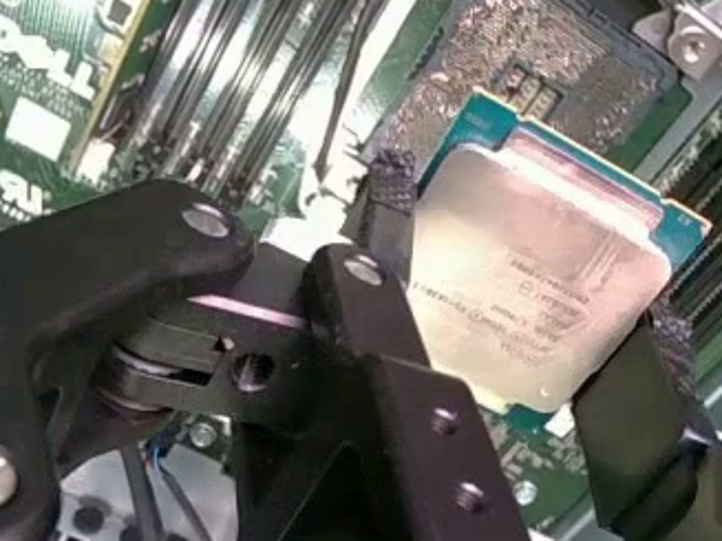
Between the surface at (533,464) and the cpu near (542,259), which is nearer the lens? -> The cpu near (542,259)
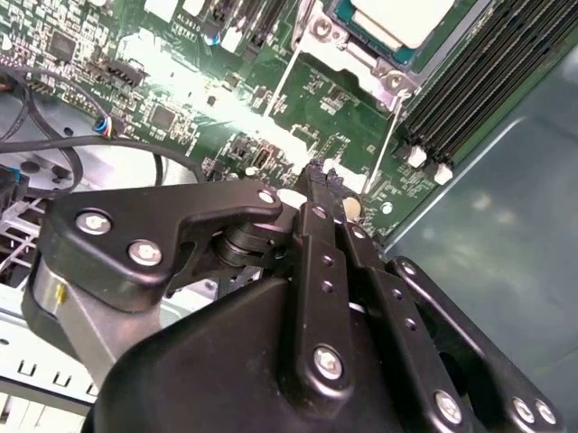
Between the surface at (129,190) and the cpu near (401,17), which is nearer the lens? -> The surface at (129,190)
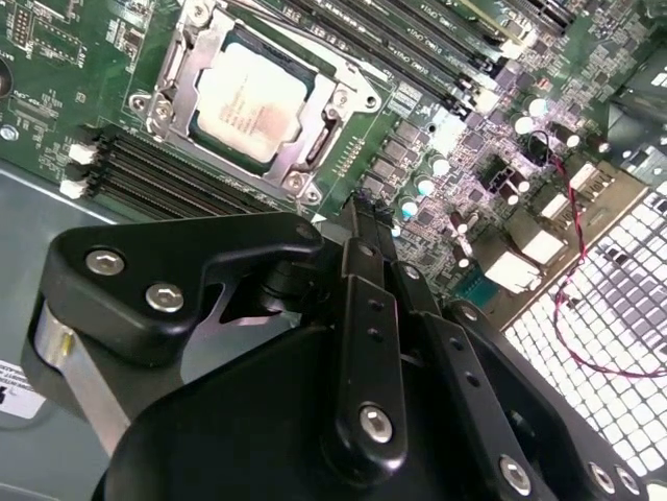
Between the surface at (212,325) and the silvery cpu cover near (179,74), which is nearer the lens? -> The surface at (212,325)
